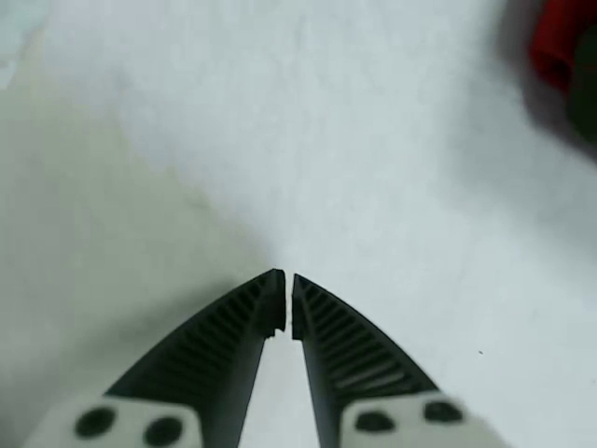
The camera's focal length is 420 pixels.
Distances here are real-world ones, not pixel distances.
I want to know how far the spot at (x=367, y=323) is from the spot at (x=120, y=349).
7.2 cm
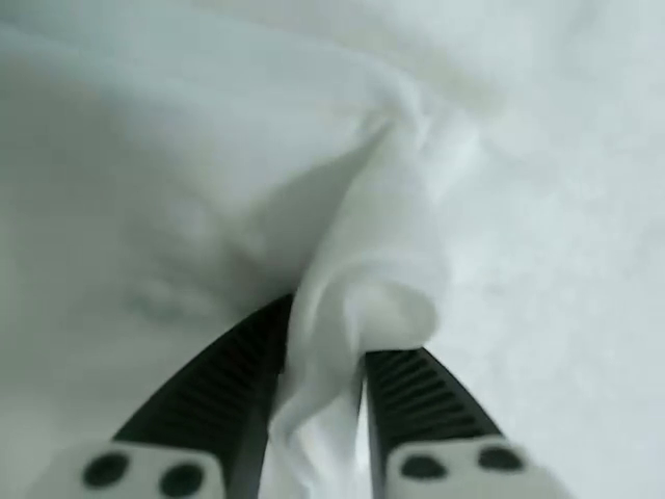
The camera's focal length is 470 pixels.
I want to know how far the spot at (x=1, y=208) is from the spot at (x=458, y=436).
10.4 cm
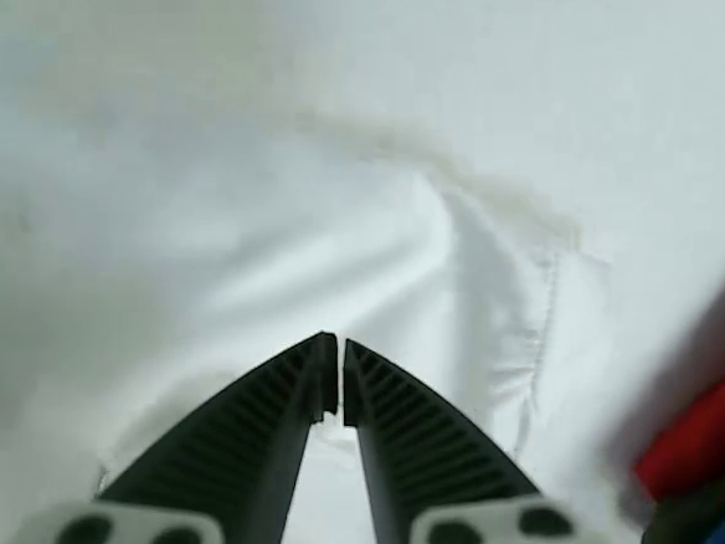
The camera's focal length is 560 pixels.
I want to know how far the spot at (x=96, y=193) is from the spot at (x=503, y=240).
14.7 cm
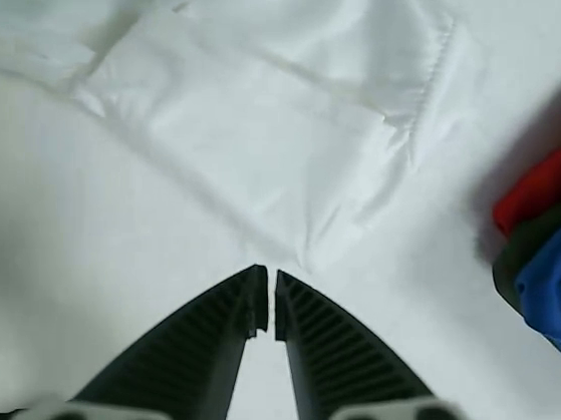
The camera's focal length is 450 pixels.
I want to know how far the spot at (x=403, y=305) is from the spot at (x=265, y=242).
8.4 cm
